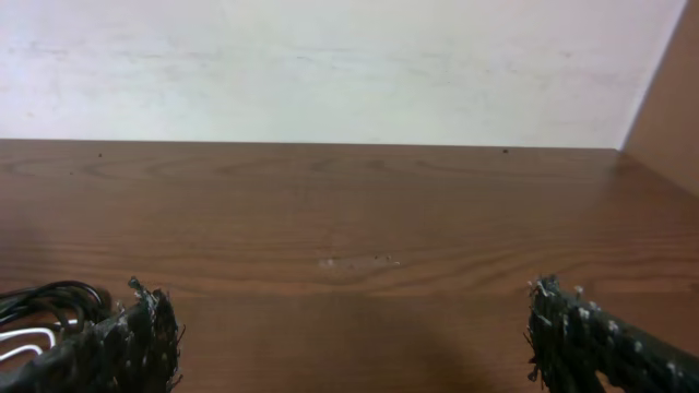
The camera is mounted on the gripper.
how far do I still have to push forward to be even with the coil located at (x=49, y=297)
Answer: approx. 16.0 cm
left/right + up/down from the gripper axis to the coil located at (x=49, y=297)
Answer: left by 25.2 cm, down by 13.1 cm
